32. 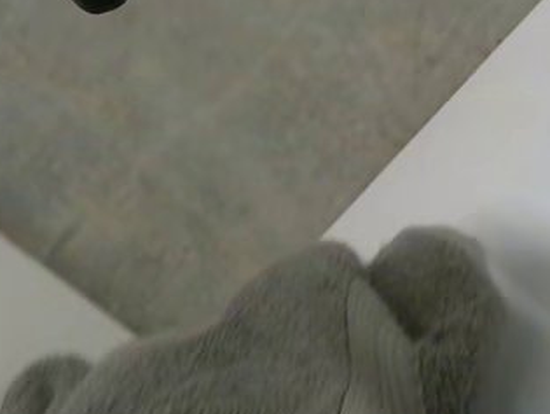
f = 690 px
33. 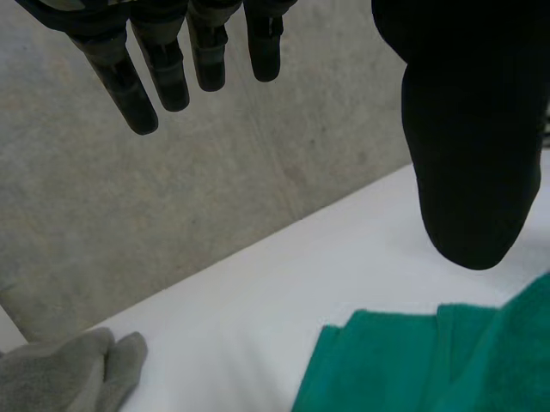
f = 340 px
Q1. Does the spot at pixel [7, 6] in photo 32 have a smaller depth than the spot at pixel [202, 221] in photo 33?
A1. yes

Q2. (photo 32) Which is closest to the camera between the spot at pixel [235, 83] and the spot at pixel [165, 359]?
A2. the spot at pixel [165, 359]

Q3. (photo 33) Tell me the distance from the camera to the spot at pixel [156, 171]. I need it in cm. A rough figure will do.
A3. 64 centimeters

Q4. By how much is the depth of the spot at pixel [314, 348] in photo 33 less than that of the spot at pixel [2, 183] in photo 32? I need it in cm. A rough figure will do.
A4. 13 centimeters

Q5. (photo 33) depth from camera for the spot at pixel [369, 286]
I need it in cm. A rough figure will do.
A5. 43 centimeters

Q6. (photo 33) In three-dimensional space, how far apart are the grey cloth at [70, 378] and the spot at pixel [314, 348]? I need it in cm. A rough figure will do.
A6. 30 centimeters

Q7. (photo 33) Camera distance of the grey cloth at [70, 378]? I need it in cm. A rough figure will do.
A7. 41 centimeters

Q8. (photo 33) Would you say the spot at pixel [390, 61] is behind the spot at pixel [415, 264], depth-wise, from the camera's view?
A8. yes

